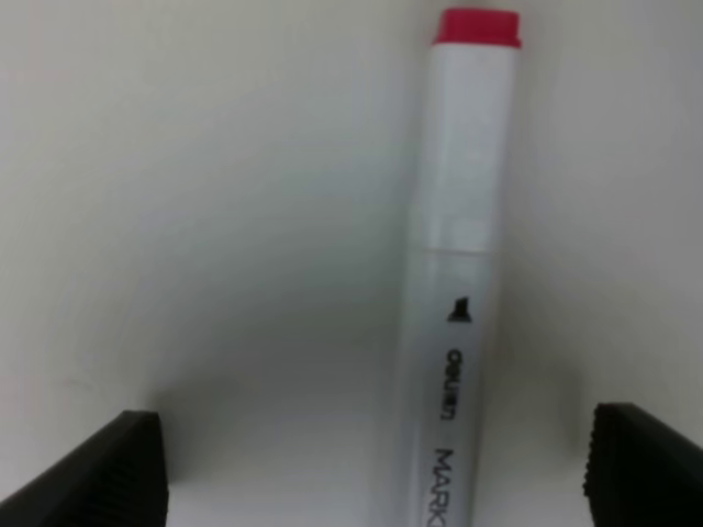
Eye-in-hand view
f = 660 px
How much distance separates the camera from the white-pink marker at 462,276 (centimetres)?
10.4 centimetres.
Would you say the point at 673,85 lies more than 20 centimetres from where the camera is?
No.
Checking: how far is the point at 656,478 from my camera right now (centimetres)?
9.8 centimetres.
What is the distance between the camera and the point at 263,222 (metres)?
0.116 metres.
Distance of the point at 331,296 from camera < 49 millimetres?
No.
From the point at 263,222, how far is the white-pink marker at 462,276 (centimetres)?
3.6 centimetres.
